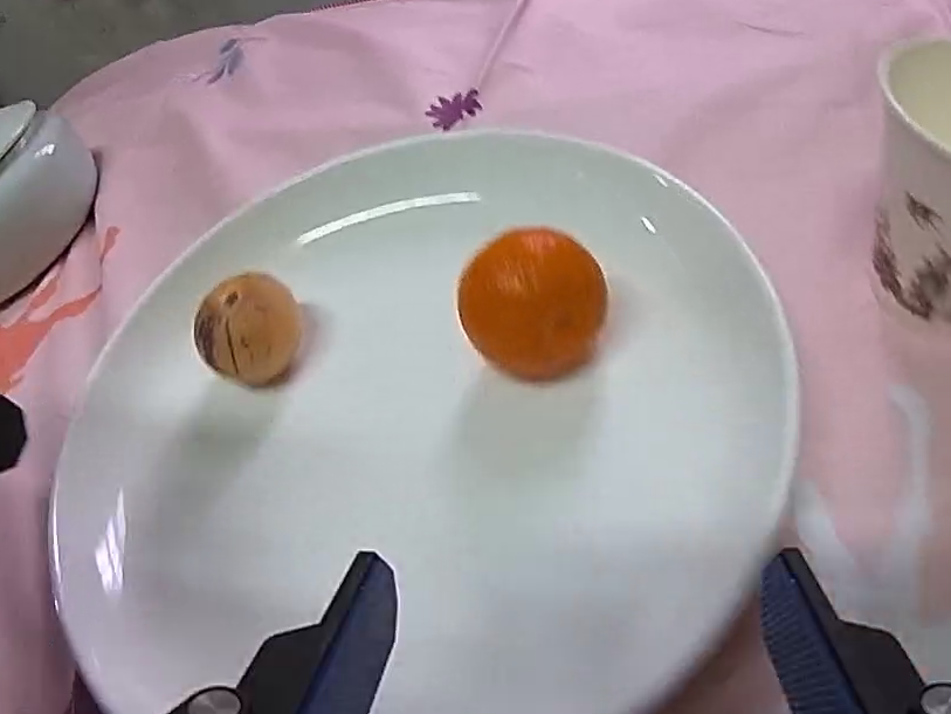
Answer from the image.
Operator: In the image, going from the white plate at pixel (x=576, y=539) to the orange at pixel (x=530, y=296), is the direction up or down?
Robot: Up.
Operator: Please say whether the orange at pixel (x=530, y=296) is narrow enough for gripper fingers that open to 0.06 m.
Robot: Yes.
